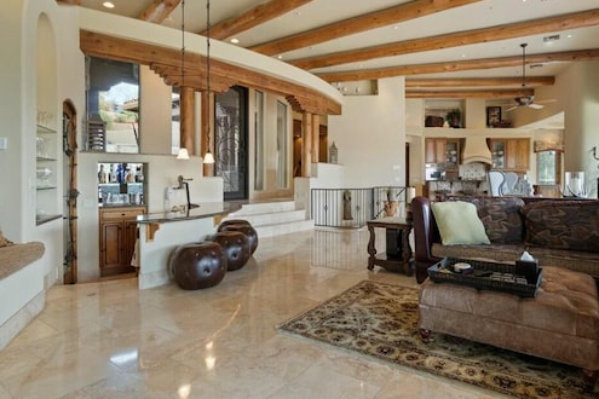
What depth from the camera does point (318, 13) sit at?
615cm

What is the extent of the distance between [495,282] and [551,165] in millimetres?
11869

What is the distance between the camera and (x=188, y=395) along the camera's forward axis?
215 centimetres

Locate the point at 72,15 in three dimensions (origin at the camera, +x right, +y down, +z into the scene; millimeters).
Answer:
(-3092, -2539, 5102)

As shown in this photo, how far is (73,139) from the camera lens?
516cm

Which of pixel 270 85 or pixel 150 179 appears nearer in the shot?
pixel 150 179

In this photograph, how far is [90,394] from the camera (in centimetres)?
221

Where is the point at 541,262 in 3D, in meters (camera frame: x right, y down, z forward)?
(2.32, 0.61, 3.33)

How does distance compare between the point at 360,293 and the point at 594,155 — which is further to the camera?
the point at 594,155

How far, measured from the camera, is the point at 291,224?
7.86 meters

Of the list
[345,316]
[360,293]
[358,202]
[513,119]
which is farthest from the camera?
[513,119]

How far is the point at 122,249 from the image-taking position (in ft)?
19.0

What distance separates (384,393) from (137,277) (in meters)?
3.57

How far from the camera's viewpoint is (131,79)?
682cm

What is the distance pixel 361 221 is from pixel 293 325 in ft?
23.0

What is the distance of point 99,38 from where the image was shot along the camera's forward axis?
17.6ft

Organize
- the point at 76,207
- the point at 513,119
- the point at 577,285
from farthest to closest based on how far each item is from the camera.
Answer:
the point at 513,119 → the point at 76,207 → the point at 577,285

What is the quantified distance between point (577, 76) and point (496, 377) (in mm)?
8689

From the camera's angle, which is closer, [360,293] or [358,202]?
[360,293]

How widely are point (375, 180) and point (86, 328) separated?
7.85m

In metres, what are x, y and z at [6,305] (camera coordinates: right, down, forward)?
(-2.15, 0.77, 2.93)

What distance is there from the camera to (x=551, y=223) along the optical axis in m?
3.68

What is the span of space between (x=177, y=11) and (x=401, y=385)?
6956mm
